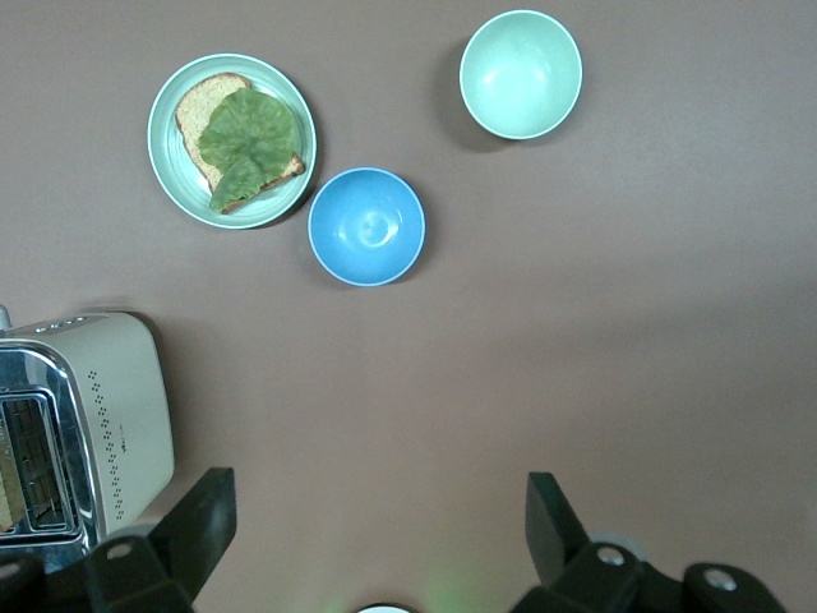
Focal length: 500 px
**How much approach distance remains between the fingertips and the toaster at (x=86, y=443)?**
30.9 centimetres

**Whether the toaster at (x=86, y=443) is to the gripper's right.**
No

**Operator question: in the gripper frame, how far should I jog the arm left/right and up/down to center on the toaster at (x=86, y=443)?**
Left: 31.1 centimetres, down: 9.5 centimetres

